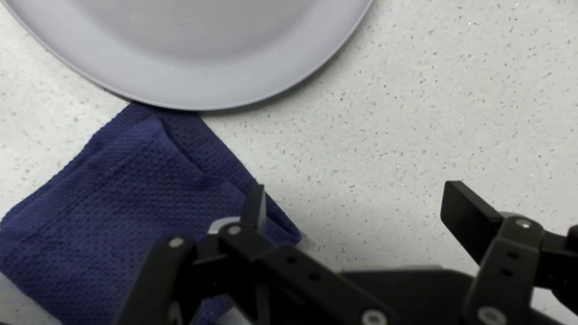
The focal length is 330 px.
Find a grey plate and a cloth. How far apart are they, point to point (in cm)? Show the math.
Grey plate: at (203, 76), depth: about 23.6 cm
Cloth: at (113, 221), depth: about 25.4 cm
Gap in the image plane: about 13.0 cm
Depth gap = 25.4 - 23.6 = 1.8 cm
Total distance = sqrt(gap in the image plane^2 + depth gap^2) = sqrt(13.0^2 + 1.8^2) = 13.1 cm
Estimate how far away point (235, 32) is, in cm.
23.2
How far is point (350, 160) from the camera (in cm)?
27.3
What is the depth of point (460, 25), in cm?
24.8
